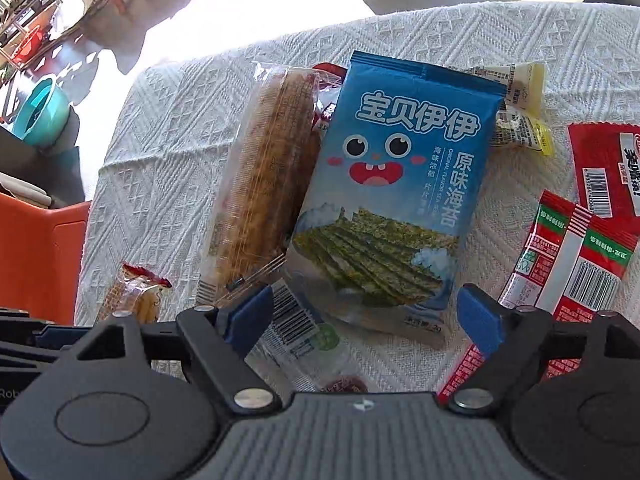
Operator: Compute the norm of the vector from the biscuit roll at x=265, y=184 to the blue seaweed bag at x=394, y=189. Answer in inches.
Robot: Roughly 3in.
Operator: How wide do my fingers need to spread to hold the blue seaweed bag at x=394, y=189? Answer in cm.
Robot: Roughly 9cm.
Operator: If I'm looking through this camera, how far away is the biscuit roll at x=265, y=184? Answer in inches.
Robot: Roughly 8in.
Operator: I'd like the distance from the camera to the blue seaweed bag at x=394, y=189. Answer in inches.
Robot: Roughly 8in.
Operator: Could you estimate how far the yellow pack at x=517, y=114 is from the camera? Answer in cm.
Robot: Roughly 21cm.
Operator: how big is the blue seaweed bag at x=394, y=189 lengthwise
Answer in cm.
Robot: Roughly 15cm.
